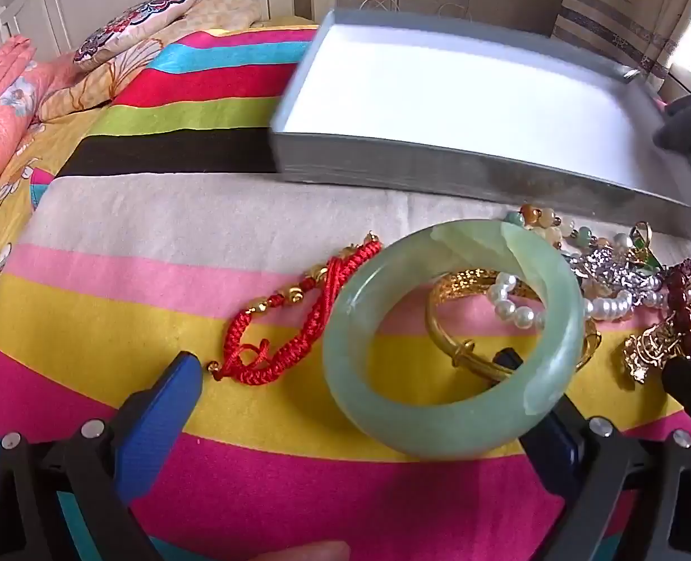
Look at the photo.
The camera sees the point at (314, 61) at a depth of 206 millimetres.
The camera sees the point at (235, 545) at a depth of 83 millimetres.
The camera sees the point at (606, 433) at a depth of 60 millimetres.
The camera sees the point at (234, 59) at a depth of 271 millimetres.
